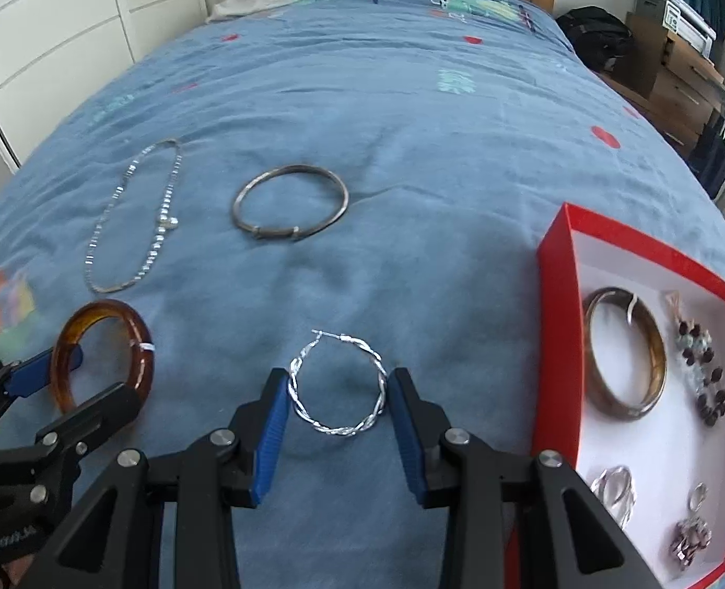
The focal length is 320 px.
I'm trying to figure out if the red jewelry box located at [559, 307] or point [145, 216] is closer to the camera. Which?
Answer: The red jewelry box located at [559, 307].
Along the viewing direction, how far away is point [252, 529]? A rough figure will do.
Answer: Roughly 0.10 m.
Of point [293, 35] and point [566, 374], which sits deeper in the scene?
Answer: Point [293, 35].
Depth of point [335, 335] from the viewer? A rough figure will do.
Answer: Roughly 0.14 m.
